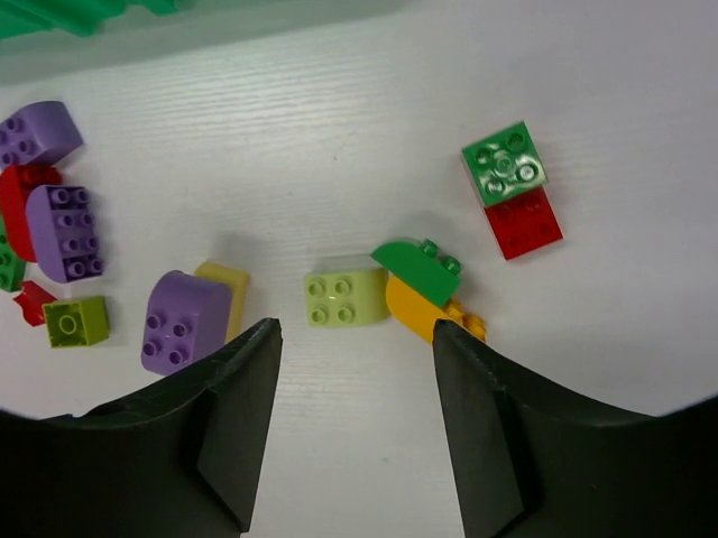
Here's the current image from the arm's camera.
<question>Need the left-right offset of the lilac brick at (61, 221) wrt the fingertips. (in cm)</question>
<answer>left by 18.7</answer>
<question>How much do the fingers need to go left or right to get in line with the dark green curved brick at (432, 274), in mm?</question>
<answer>right by 40</answer>
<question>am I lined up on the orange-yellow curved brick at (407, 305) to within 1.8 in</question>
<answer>No</answer>
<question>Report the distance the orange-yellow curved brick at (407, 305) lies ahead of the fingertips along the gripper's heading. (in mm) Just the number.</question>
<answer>58</answer>
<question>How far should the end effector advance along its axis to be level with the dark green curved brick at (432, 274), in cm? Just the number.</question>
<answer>6.8</answer>
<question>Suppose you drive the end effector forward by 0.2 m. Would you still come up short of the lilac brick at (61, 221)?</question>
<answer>No</answer>
